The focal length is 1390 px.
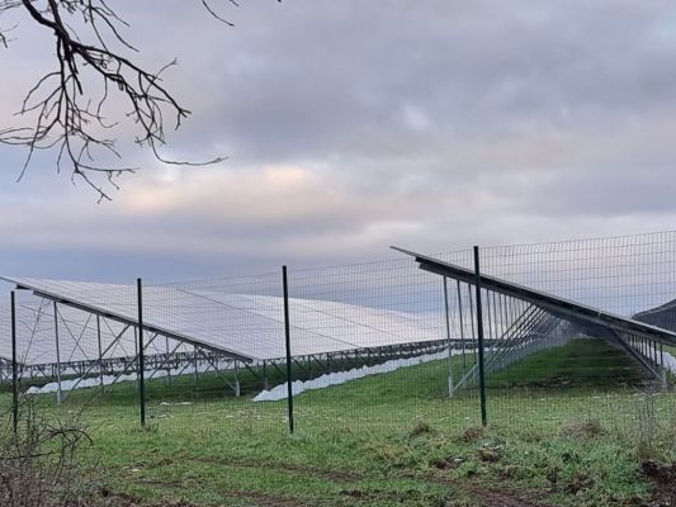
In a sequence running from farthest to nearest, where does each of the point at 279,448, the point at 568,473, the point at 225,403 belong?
the point at 225,403
the point at 279,448
the point at 568,473

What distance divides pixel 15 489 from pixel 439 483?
140 inches

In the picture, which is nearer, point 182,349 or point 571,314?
point 571,314

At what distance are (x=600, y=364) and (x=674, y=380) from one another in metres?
7.46

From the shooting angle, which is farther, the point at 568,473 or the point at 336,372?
the point at 336,372

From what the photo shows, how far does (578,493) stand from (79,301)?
1536cm

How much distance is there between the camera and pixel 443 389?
18058 mm

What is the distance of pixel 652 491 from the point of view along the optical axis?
790 cm

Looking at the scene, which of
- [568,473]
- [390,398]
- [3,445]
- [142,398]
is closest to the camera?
[3,445]

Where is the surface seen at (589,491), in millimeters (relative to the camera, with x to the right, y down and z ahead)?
(1476, 1397, 8135)

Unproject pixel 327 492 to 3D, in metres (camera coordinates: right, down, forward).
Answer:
(-0.06, 1.51, 8.79)

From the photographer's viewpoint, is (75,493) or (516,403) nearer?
(75,493)

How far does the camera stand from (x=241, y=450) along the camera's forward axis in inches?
468

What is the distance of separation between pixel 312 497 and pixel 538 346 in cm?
1421

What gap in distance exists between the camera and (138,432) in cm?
1447

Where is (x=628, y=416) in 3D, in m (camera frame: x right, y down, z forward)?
(2.52, 1.42, 12.02)

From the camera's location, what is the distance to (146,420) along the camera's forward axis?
1698 cm

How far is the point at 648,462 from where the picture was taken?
340 inches

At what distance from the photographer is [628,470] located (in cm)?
864

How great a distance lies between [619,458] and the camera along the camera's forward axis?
9.23 metres

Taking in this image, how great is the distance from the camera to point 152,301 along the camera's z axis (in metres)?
19.5

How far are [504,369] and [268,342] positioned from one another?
6.14 metres

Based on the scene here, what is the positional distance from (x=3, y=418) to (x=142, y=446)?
616cm
